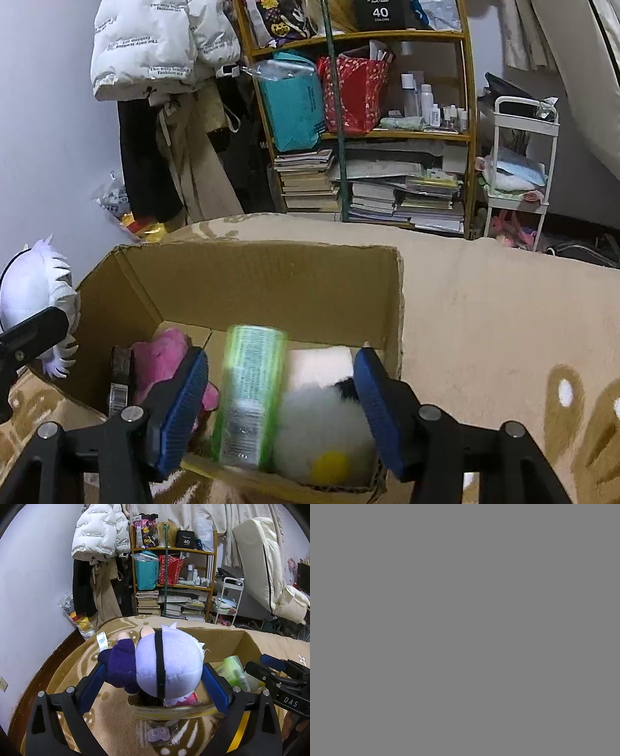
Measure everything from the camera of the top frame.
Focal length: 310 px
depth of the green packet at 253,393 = 0.135 m.
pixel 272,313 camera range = 0.254 m.
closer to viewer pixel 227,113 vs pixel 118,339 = Pixel 118,339.
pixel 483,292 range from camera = 0.301 m.
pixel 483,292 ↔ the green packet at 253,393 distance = 0.279 m.
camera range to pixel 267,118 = 0.963 m.
